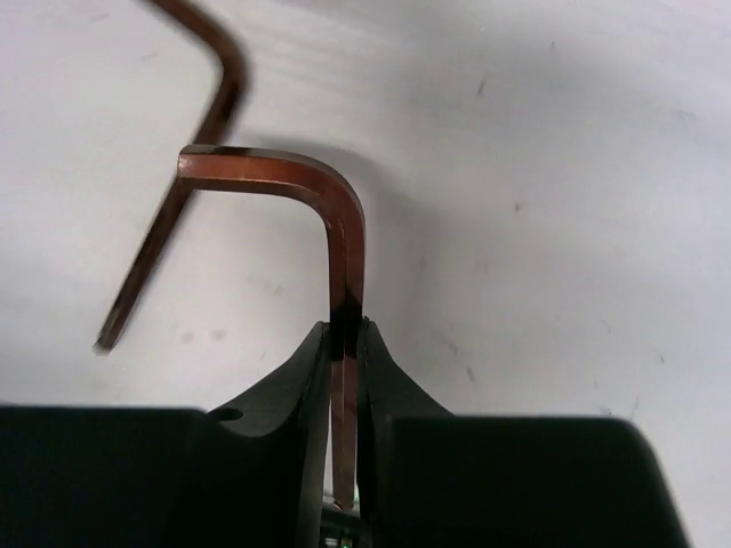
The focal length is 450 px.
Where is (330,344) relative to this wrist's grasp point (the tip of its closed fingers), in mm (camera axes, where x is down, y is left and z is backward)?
(1, 4, 24)

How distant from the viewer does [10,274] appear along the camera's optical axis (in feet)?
0.643

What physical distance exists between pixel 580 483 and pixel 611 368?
18.5cm

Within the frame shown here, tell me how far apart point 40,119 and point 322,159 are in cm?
9.9

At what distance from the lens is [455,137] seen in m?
0.142

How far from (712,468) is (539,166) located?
193 mm

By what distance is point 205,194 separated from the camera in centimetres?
16.3

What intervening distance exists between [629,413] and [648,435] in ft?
0.066

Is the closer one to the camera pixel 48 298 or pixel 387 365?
pixel 387 365

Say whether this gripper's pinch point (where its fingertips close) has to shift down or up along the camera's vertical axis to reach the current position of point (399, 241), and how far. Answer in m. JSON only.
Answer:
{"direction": "up", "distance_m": 0.031}

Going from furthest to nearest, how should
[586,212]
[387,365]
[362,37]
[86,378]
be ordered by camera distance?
1. [86,378]
2. [586,212]
3. [362,37]
4. [387,365]

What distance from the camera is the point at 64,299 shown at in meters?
0.201

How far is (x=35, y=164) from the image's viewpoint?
16.3cm

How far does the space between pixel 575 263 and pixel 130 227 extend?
0.557ft

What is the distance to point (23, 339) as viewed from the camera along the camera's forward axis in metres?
0.221

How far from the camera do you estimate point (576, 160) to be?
0.141m

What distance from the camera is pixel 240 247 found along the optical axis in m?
0.175

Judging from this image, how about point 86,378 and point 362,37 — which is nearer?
point 362,37

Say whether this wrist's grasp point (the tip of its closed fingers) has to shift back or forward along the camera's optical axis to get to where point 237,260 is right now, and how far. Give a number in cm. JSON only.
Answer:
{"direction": "forward", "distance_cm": 2.9}

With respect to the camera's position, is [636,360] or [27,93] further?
[636,360]

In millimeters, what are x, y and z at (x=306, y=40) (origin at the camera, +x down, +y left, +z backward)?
(-70, 17, -130)

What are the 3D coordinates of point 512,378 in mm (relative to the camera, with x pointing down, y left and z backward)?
(44, -66, -200)

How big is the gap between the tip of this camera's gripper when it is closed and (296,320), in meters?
0.050

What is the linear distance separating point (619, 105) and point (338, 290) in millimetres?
100

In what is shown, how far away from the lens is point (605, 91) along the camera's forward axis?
0.129 metres

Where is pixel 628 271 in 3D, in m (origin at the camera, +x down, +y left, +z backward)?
(-0.004, -0.096, -0.162)

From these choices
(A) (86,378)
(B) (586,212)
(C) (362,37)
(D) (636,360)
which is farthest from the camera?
(A) (86,378)
